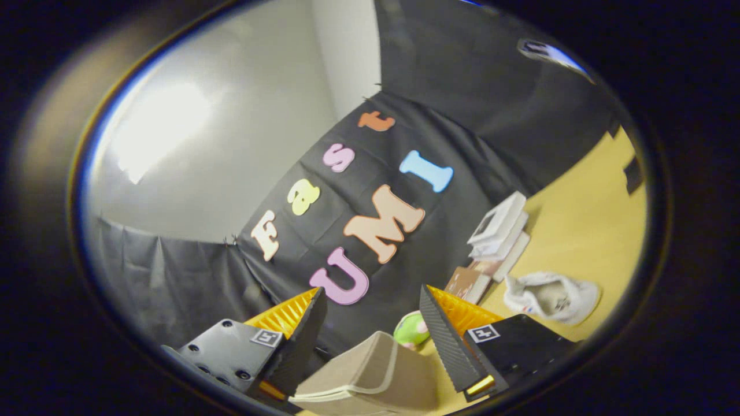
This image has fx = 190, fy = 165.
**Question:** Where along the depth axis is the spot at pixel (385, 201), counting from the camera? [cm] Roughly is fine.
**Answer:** Maybe 101 centimeters.

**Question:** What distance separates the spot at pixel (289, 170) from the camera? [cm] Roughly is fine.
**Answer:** About 126 centimeters from the camera.

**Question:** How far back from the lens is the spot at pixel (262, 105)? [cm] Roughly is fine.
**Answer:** 113 centimeters, roughly.

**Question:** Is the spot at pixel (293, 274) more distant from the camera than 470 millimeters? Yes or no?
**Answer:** Yes

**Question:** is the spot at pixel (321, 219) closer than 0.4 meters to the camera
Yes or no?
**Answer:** No

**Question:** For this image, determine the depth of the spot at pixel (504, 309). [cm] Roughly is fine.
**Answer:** The spot at pixel (504, 309) sits about 29 centimeters away.

